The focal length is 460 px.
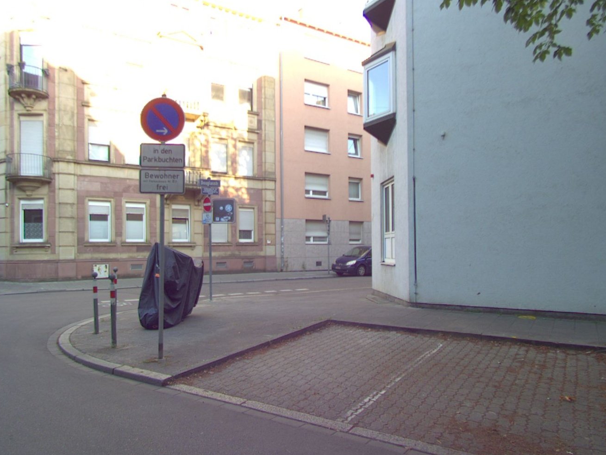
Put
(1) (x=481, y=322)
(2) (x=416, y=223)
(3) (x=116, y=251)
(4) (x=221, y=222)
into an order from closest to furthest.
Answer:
(1) (x=481, y=322)
(2) (x=416, y=223)
(4) (x=221, y=222)
(3) (x=116, y=251)

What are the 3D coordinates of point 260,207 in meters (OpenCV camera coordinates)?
(-2.35, -1.08, 25.61)

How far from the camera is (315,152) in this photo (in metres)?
28.4

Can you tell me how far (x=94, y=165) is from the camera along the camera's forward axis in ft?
65.6

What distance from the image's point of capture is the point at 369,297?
1320 cm

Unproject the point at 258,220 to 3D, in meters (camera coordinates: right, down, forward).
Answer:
(-2.48, -0.39, 25.51)

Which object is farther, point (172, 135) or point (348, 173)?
point (348, 173)

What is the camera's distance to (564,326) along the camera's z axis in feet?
27.6

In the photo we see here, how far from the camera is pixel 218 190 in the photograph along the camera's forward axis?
12.5 metres

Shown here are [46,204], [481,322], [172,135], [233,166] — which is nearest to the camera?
[172,135]

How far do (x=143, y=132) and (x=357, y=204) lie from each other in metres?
25.1

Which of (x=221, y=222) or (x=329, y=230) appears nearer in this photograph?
(x=221, y=222)

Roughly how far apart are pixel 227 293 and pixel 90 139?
33.6 feet

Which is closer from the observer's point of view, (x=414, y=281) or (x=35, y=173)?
(x=414, y=281)

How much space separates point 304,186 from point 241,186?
169 inches

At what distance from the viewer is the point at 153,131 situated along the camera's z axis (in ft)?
19.4

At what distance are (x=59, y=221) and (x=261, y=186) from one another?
35.3 feet

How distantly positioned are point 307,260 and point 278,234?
253cm

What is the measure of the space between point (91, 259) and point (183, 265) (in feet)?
43.5

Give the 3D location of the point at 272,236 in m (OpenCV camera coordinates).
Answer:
(-1.72, 0.47, 25.85)

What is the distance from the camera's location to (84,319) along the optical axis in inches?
375

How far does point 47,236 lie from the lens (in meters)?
18.8

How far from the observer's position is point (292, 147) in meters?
27.1
